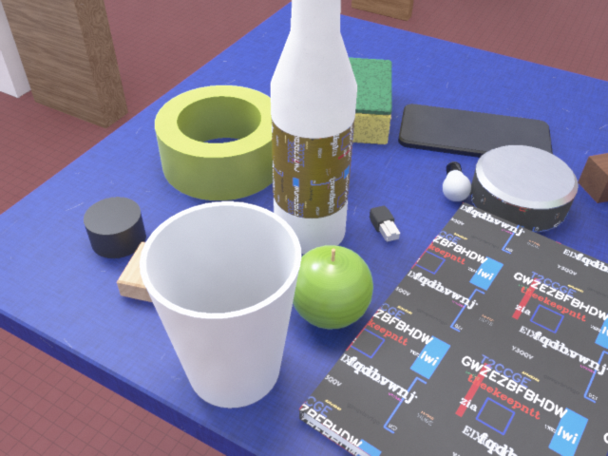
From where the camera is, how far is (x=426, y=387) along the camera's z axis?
0.393 meters

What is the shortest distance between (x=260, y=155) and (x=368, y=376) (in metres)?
0.219

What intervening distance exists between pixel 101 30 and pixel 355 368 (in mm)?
1788

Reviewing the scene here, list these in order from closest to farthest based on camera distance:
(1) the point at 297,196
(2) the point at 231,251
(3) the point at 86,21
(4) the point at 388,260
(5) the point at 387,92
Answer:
(2) the point at 231,251, (1) the point at 297,196, (4) the point at 388,260, (5) the point at 387,92, (3) the point at 86,21

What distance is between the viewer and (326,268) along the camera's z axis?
0.411 metres

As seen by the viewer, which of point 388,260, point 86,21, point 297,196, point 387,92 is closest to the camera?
point 297,196

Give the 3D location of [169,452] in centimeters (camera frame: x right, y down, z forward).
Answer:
(-27.8, 46.4, 125.6)

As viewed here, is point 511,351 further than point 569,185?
No

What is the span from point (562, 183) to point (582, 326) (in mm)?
134

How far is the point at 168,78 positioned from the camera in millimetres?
2328

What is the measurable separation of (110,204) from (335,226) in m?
0.183

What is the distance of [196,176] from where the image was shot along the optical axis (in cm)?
52.4

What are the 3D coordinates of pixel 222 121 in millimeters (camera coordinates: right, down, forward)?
(-79, -105, 595)

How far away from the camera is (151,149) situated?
594 mm

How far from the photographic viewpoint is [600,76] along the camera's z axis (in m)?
2.384

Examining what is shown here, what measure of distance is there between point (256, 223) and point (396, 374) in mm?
136

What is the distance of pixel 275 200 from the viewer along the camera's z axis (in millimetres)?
479

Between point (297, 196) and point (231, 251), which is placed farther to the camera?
point (297, 196)

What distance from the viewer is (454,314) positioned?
436 mm

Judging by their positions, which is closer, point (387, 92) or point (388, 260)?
point (388, 260)

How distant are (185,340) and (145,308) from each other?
0.423 ft

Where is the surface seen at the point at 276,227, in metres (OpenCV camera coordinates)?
(-0.016, 0.000, 0.364)

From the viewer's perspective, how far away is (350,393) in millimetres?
389
